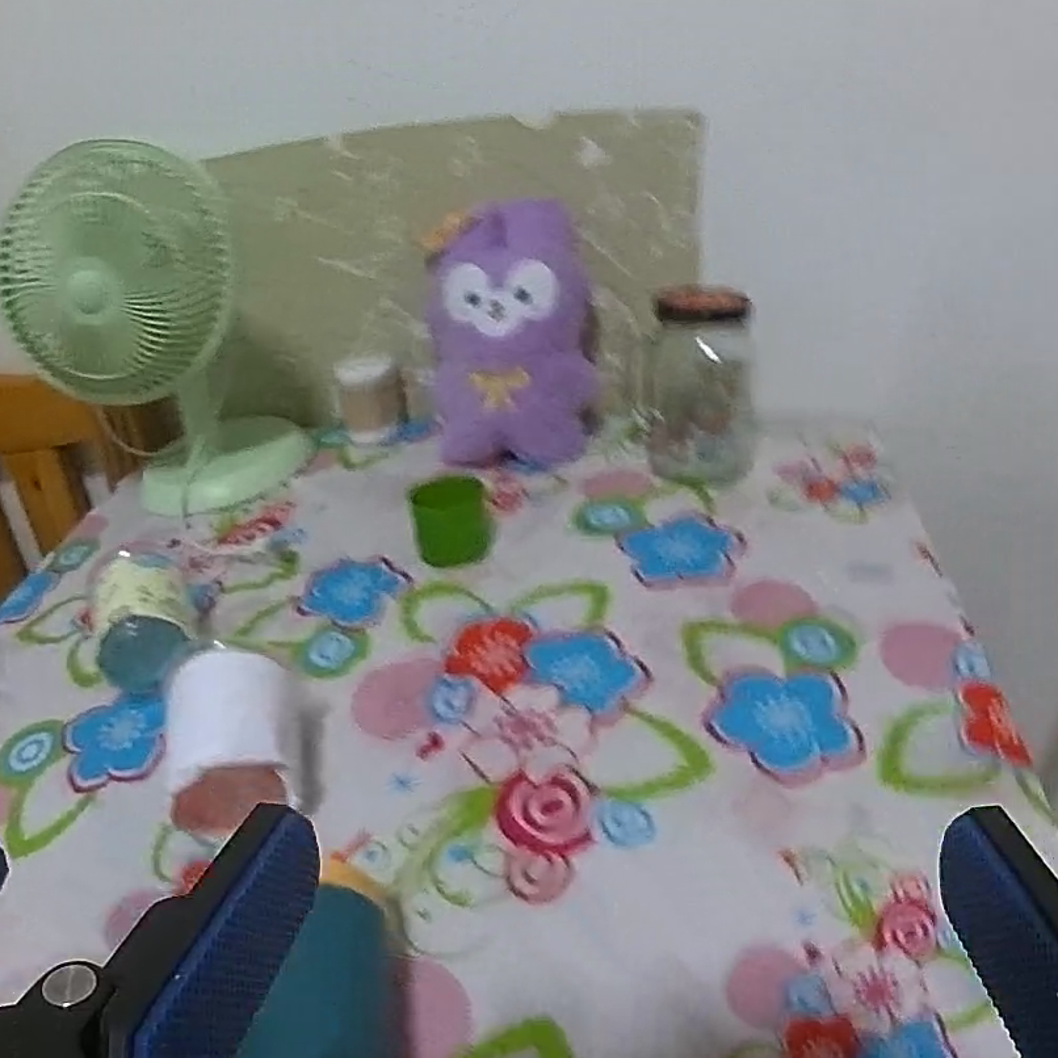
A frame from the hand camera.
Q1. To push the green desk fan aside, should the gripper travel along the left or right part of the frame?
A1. Left

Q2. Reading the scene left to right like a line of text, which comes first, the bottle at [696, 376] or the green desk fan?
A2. The green desk fan

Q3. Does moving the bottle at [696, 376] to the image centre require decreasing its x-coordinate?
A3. Yes

